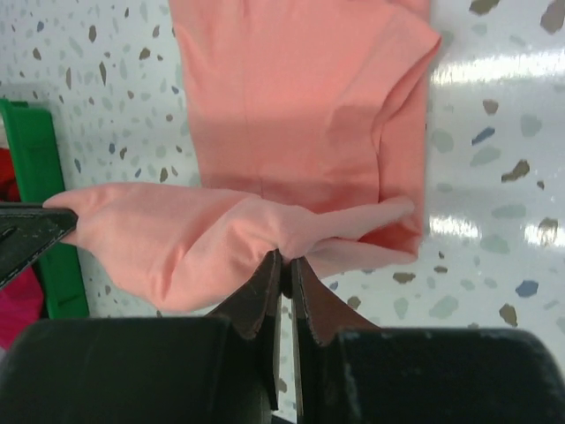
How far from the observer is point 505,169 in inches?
9.55

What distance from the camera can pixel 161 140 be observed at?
39.9 centimetres

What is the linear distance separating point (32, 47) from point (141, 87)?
220 mm

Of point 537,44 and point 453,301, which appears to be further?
point 453,301

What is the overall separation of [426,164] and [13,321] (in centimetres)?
59.7

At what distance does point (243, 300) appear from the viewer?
0.09 metres

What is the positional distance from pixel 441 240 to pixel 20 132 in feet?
1.72

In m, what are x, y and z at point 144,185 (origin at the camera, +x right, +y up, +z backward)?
(-0.096, 0.022, -0.230)

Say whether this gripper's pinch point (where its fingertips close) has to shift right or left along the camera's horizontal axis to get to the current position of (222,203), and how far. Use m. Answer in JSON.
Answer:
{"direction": "left", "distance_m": 0.038}

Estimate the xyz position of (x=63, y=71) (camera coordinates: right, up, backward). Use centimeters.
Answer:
(-30.0, 19.3, -45.5)

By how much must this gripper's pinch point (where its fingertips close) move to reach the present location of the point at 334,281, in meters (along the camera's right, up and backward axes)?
(0.044, -0.043, -0.186)

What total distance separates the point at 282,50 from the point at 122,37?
210mm

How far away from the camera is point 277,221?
15.4 cm

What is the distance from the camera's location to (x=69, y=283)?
1.792 ft

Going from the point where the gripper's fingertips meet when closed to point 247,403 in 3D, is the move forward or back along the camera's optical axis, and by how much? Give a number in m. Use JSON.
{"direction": "back", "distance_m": 0.098}

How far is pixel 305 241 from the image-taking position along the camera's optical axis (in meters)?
0.15

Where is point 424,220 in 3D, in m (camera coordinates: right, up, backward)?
(0.108, -0.002, -0.279)

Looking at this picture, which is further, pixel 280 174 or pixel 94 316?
pixel 94 316

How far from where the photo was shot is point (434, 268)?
285 mm

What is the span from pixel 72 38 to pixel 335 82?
0.36 metres

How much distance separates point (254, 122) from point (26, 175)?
349 millimetres

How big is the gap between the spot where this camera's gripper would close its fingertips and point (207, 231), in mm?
53

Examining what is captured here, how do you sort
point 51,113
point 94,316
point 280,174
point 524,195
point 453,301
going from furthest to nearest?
point 94,316 > point 51,113 > point 280,174 > point 453,301 > point 524,195

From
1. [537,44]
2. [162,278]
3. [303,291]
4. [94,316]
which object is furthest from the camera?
[94,316]

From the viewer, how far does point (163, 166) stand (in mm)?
408

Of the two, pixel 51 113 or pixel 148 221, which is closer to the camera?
pixel 148 221

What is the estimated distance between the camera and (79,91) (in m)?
0.45
